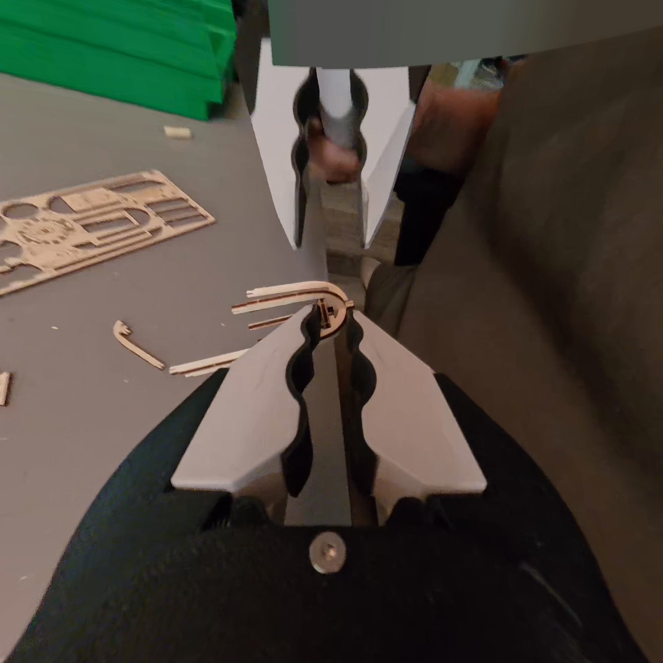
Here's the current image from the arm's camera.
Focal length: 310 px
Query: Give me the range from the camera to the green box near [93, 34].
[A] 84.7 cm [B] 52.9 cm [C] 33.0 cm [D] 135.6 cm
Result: [C] 33.0 cm
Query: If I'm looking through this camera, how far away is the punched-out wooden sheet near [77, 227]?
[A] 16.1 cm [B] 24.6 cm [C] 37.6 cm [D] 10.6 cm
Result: [B] 24.6 cm
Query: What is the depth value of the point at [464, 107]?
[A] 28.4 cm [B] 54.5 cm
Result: [A] 28.4 cm
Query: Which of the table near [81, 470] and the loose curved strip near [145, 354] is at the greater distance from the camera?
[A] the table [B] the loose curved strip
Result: [B] the loose curved strip
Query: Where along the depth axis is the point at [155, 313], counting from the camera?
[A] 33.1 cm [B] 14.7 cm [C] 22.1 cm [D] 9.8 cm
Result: [C] 22.1 cm
